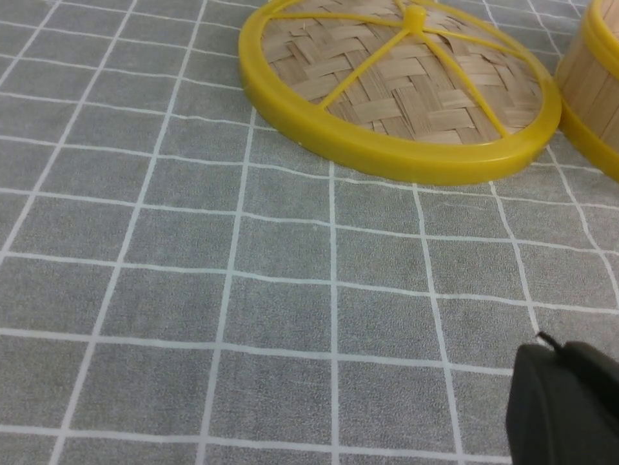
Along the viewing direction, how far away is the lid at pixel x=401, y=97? 34.5 cm.
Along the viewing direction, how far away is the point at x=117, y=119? 33.1 cm.
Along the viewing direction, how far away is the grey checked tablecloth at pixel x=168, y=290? 25.4 cm.
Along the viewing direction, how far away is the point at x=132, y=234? 27.4 cm.
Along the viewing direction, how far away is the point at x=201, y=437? 21.1 cm.
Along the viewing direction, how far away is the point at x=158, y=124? 33.4 cm.
